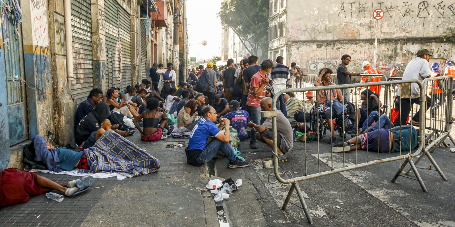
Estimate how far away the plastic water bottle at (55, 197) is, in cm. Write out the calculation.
Edge pixels: (45, 193), (63, 199)
Real span: about 20.0 cm
Span in the image = sqrt((63 - 45)^2 + (199 - 193)^2) = 19 px
Focal length: about 360 px
Depth = focal length * real span / span in the image = 360 * 20.0 / 19 = 378.9 cm
